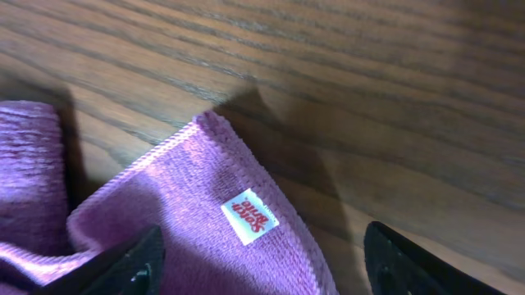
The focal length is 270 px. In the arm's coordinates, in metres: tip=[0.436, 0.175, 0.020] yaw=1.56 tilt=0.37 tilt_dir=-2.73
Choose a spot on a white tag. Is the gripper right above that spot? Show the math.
White tag: at (252, 220)
Spot straight below the gripper: (267, 223)
Offset right in the image ≈ -0.006 m
Offset up in the image ≈ 0.001 m
Image right, in the arm's axes = (cos(yaw), sin(yaw)) = (cos(1.56), sin(1.56)) = (0.011, 1.000)
Image up, in the arm's axes = (-sin(yaw), cos(yaw)) = (-1.000, 0.011)
Move = offset right × image right + offset up × image up = -0.006 × (0.011, 1.000) + 0.001 × (-1.000, 0.011) = (-0.001, -0.006) m
Target = tip + move = (0.436, 0.175) + (-0.001, -0.006) = (0.435, 0.169) m
Length of the move = √((-0.001)² + (-0.006)²) = 0.006 m
Lined up (within 0.02 m)? 0.006 < 0.02, so yes
